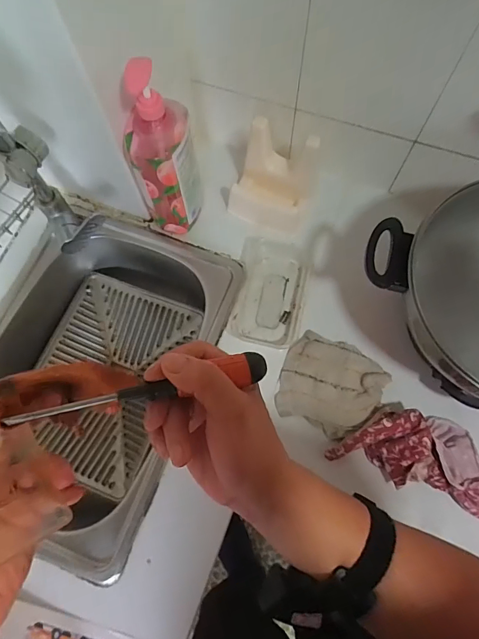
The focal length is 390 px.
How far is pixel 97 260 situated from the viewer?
78.2 cm

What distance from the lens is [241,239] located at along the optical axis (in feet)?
2.315

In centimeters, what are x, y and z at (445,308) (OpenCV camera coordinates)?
(35.7, -2.0, 67.3)

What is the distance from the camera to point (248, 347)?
0.644 metres

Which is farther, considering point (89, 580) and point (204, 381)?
point (89, 580)

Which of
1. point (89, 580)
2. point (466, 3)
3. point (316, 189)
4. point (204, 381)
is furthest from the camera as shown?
point (316, 189)

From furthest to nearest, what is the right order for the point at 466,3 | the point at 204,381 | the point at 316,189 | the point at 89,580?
the point at 316,189 > the point at 89,580 > the point at 466,3 > the point at 204,381

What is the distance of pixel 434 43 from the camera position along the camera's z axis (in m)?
0.482

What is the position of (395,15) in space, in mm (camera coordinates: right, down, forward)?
(202, -395, 503)

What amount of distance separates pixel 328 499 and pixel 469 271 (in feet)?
1.532

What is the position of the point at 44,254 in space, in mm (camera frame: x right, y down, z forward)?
(-350, -117, 695)

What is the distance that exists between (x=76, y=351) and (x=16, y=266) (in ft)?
0.636

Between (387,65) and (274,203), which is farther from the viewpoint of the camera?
(274,203)

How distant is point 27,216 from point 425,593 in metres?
0.792

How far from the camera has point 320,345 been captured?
62.3cm

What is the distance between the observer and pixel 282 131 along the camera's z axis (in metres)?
0.685

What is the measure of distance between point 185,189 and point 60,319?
1.200 ft

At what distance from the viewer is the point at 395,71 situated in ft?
1.760

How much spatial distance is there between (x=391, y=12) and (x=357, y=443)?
58.5cm

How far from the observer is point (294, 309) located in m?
0.653

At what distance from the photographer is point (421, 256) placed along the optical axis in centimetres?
69.6

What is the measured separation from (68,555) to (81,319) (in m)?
0.416

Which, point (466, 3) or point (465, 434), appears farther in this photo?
point (465, 434)
